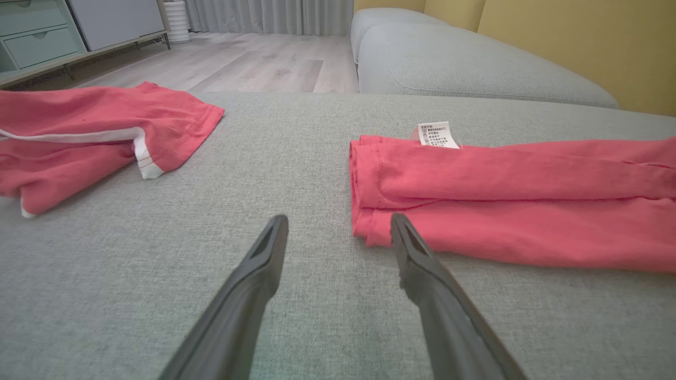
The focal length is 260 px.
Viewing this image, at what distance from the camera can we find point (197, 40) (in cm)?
269.7

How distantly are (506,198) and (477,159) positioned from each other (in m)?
0.03

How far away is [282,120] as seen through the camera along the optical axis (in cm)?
28.1

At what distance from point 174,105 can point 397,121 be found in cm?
23.2

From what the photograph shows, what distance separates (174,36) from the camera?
98.53 inches

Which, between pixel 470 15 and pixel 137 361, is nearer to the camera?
pixel 137 361

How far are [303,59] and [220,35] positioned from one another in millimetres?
1589

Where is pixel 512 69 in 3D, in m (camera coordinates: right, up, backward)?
(0.410, 0.311, -0.592)

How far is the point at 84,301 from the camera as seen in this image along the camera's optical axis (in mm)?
129

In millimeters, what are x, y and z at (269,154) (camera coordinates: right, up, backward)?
(-60, 41, -225)

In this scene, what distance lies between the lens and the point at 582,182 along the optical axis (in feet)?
0.56

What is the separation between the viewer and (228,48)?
238.4 centimetres

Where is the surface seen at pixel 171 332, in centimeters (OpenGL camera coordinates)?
(-7.9, -6.2, -12.0)

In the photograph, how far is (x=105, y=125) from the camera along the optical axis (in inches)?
7.41

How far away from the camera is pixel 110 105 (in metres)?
0.22

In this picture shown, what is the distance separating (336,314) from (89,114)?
10.16 inches

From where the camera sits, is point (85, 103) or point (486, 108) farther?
point (486, 108)

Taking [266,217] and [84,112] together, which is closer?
[266,217]

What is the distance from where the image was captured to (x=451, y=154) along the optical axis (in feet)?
0.59

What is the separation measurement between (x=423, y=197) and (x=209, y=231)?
13.7 centimetres

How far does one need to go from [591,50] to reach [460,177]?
898mm

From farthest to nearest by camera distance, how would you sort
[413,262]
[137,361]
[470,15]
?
1. [470,15]
2. [137,361]
3. [413,262]

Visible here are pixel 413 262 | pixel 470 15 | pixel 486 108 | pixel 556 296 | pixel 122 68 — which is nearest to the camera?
pixel 413 262
